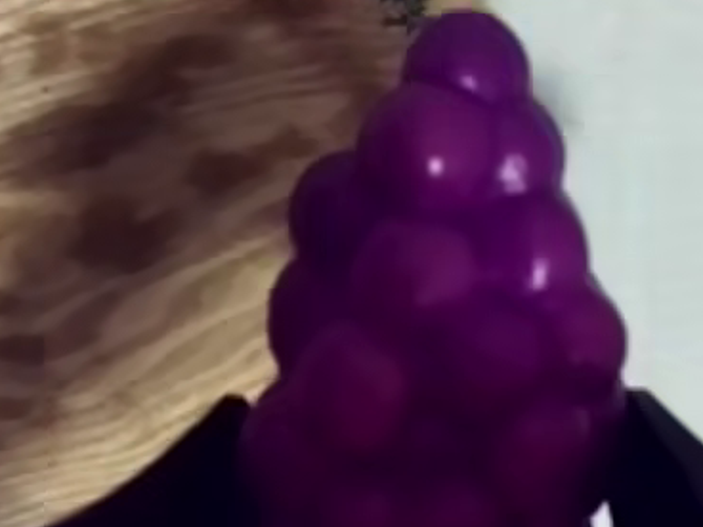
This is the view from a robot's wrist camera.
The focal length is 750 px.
<question>Check whether the point at (25, 48) lies at a greater depth than the point at (207, 312). Return a boolean.</question>
<answer>false</answer>
<question>how far the point at (37, 438) from the point at (207, 312)
In centimetres, please.</question>
<answer>8.2 cm</answer>
<question>Estimate depth: the point at (56, 6). In centimetres, please.</question>
<answer>21.6 cm</answer>
<question>The point at (684, 403) or the point at (696, 27): which one is farther away from the camera?</question>
<answer>the point at (684, 403)</answer>
